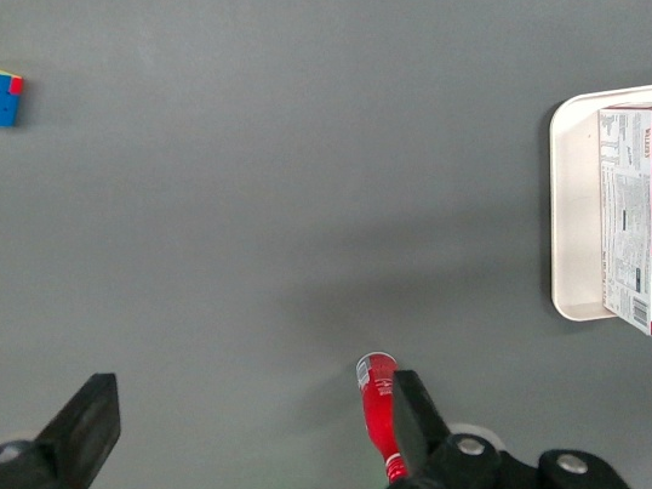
(1) In the approach direction, what's the distance between the fingertips and the red bottle?
[A] 35.8cm
[B] 16.8cm
[C] 24.5cm
[D] 11.5cm
Solution: A
(2) is the gripper right of the red bottle
[A] No
[B] Yes
Solution: A
